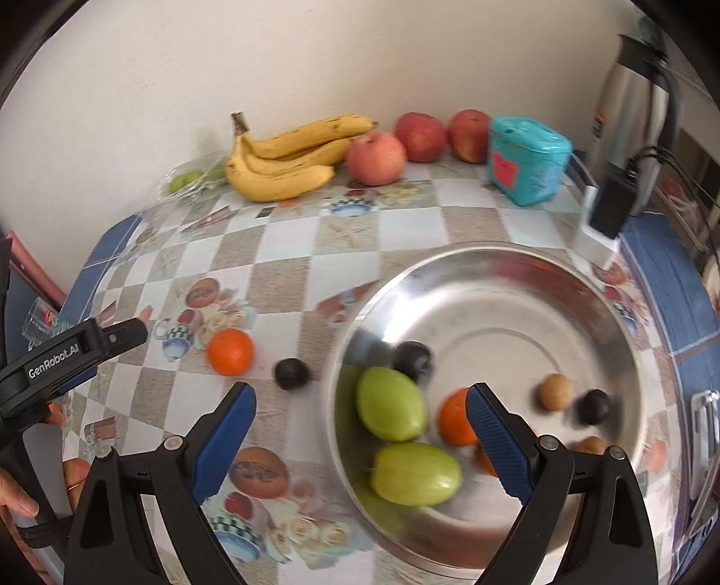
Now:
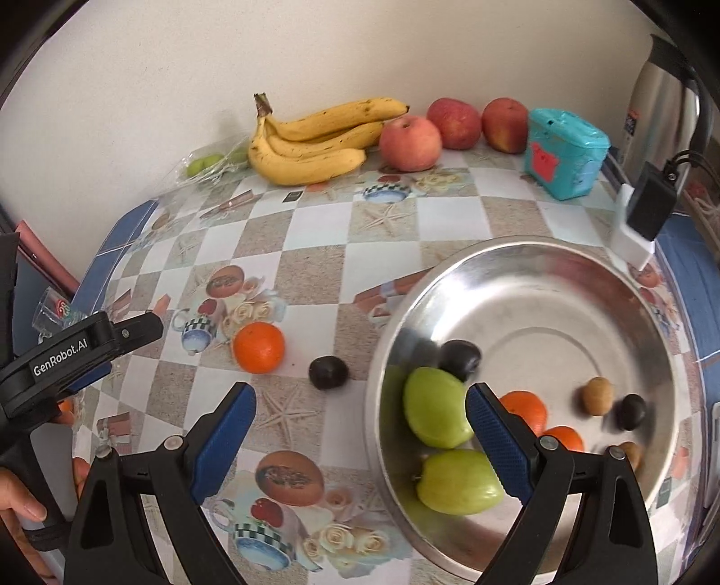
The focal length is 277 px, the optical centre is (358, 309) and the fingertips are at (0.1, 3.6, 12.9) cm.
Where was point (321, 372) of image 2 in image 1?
[284, 373]
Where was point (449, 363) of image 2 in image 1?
[401, 363]
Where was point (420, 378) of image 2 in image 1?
[372, 377]
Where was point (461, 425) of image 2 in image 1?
[408, 419]
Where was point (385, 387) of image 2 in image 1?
[340, 386]
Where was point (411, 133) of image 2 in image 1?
[374, 149]
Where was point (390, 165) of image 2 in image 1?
[357, 180]
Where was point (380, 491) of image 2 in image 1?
[337, 483]
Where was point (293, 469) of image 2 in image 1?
[261, 464]
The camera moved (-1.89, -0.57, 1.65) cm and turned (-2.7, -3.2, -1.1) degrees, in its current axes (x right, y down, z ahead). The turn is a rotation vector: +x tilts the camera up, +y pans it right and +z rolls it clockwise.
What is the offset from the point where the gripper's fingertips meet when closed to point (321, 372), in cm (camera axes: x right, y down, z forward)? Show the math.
Same point in image 1: (284, 373)
Lens distortion: too large to triangulate
Depth by eye ≈ 17.4 cm
Right of the camera = (x - centre x) * depth / focal length = (321 - 358) * 17.4 / 277 = -2.3 cm
Down from the camera = (y - centre y) * depth / focal length = (372 - 309) * 17.4 / 277 = 4.0 cm
Offset = (right, down, depth) - fingertips = (-2.3, 4.0, 17.4) - (0.1, 3.6, 12.9) = (-2.4, 0.4, 4.5) cm
Between the fingers? no
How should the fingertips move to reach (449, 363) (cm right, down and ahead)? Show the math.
Same point in image 1: (401, 363)
Lens distortion: too large to triangulate
Depth by eye ≈ 16.2 cm
Right of the camera ≈ 5.6 cm
Down from the camera ≈ 3.3 cm
Offset = (right, down, depth) - fingertips = (5.6, 3.3, 16.2) - (0.1, 3.6, 12.9) = (5.5, -0.3, 3.3) cm
Between the fingers? no
